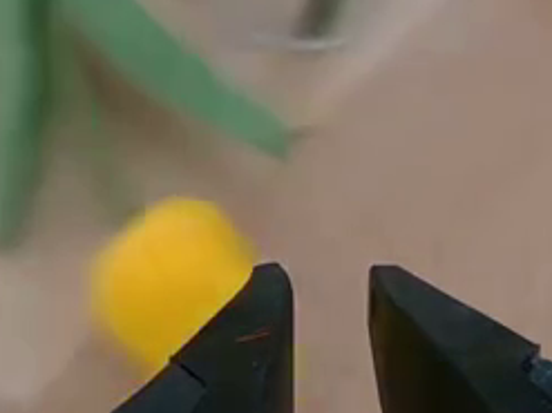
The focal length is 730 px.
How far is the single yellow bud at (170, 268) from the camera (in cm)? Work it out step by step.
True span ≈ 3.3 cm
Edges: (106, 333), (225, 214)
Apparent span = √((225 − 106)² + (333 − 214)²) = 168 px
Depth = focal length × true span ÷ apparent span = 730 × 3.3 ÷ 168 = 14.3 cm
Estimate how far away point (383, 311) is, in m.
0.093
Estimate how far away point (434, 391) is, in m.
0.075
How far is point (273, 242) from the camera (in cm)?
17.4
